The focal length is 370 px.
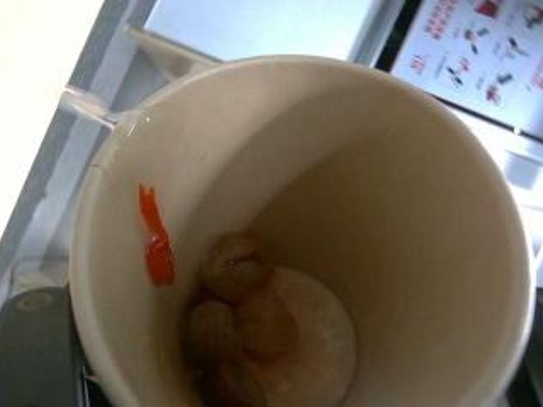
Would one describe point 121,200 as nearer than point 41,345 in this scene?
No

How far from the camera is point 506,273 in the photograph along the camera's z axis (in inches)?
2.64

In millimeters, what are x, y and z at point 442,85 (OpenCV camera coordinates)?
(615, -429, 1391)

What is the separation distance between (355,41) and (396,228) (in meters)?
1.48

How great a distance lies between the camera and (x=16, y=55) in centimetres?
33.6

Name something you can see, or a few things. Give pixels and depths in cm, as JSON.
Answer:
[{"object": "paper cup", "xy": [306, 236], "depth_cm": 14.3}]

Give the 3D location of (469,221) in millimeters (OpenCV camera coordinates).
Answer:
(40, 4, 79)

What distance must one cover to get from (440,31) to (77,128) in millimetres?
1422

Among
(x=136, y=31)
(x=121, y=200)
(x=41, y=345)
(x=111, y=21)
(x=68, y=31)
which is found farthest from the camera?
(x=136, y=31)

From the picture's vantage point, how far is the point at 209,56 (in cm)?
142.7

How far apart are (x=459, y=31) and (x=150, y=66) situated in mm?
1311

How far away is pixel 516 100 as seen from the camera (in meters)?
1.38

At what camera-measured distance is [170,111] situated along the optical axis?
8.3 centimetres

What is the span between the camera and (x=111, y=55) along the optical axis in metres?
1.40

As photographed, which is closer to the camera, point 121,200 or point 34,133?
point 121,200

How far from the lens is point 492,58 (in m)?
1.39

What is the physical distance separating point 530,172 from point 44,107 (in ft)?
5.12

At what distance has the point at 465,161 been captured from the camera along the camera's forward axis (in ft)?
0.26
